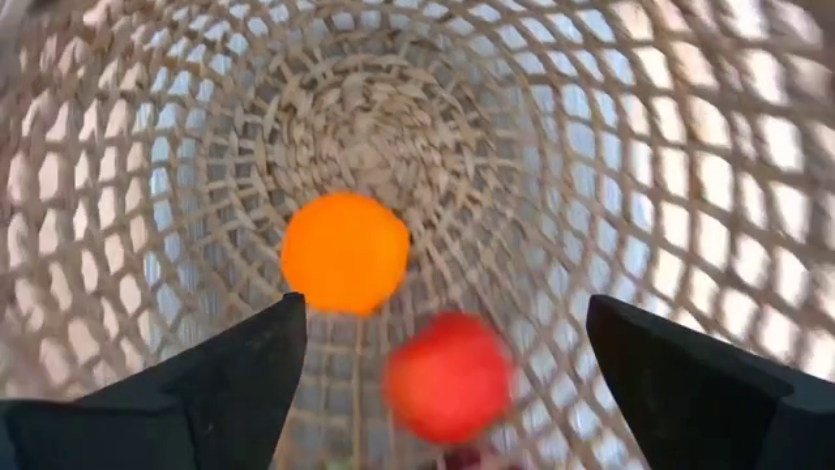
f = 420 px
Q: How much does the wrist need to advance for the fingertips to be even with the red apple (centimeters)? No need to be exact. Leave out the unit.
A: 7
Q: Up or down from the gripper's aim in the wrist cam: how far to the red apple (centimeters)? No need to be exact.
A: 8 down
